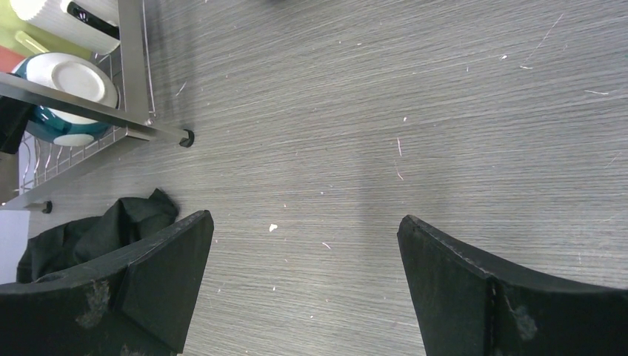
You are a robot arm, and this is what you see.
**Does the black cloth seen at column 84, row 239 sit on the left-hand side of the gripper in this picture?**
Yes.

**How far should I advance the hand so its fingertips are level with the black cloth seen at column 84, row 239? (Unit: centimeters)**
The black cloth seen at column 84, row 239 lies ahead of the gripper tips, along the gripper axis, by 12.7 cm.

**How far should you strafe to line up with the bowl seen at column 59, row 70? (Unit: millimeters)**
The left/right displacement of the bowl seen at column 59, row 70 relative to the tool tip is 276 mm left.

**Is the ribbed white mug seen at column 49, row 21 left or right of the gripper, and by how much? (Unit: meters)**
The off-center distance of the ribbed white mug seen at column 49, row 21 from the gripper centerline is 0.301 m left.

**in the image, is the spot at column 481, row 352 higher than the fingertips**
No.

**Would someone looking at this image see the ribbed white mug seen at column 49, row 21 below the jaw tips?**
No.

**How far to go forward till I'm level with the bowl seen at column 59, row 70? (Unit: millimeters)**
The forward distance from the fingertips along the gripper's pointing direction to the bowl seen at column 59, row 70 is 241 mm.

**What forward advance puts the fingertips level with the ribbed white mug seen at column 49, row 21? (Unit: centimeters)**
Along the tool axis, the ribbed white mug seen at column 49, row 21 sits beyond the tool tip by 30.0 cm.

